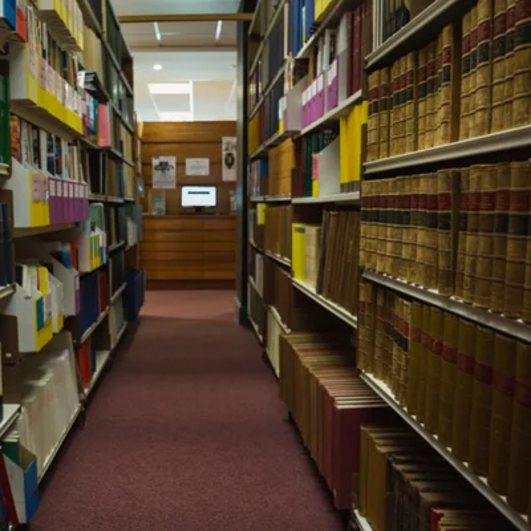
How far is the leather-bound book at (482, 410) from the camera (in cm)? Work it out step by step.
Endpoints: (484, 329), (477, 474)
Physical span ~ 27.3 cm
Span in pixels = sqrt((484 - 477)**2 + (474 - 329)**2) = 145 px
Focal length ~ 600 px
Distance = focal length * physical span / span in pixels = 600 * 27.3 / 145 = 113.0 cm
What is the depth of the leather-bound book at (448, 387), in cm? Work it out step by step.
Endpoints: (450, 314), (443, 443)
Physical span ~ 27.4 cm
Span in pixels = sqrt((450 - 443)**2 + (443 - 314)**2) = 129 px
Distance = focal length * physical span / span in pixels = 600 * 27.4 / 129 = 127.4 cm
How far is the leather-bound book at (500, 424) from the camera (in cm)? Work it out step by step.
Endpoints: (505, 337), (497, 492)
Physical span ~ 27.4 cm
Span in pixels = sqrt((505 - 497)**2 + (492 - 337)**2) = 155 px
Distance = focal length * physical span / span in pixels = 600 * 27.4 / 155 = 106.1 cm
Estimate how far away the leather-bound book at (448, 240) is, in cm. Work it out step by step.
Endpoints: (450, 168), (448, 295)
Physical span ~ 27.0 cm
Span in pixels = sqrt((450 - 448)**2 + (295 - 168)**2) = 127 px
Distance = focal length * physical span / span in pixels = 600 * 27.0 / 127 = 127.6 cm
